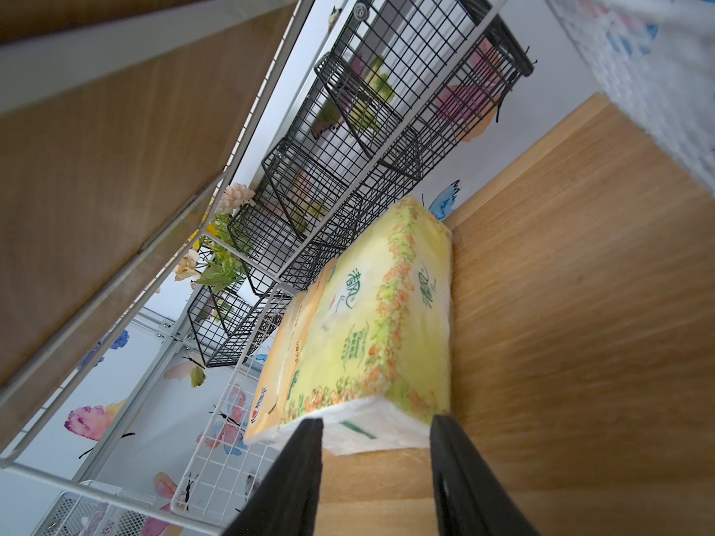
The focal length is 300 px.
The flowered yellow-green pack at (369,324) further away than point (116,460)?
no

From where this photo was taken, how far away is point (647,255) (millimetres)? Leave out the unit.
98

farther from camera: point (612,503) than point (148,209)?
no

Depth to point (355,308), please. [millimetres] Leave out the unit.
155

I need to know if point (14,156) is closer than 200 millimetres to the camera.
yes

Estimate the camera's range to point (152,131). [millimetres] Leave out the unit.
109

